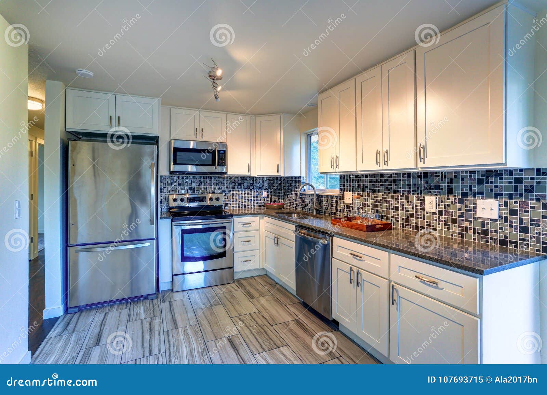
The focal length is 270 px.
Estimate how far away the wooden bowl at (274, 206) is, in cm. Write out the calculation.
Edges: (264, 206), (284, 206)
Real size ≈ 31.2 cm
Size in pixels = 284 − 264 = 20 px
Depth = focal length × real size ÷ size in pixels = 270 × 31.2 ÷ 20 = 421.2 cm
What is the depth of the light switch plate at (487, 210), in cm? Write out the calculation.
Edges: (476, 209), (499, 209)
Real size ≈ 15.5 cm
Size in pixels = 499 − 476 = 23 px
Depth = focal length × real size ÷ size in pixels = 270 × 15.5 ÷ 23 = 182.0 cm
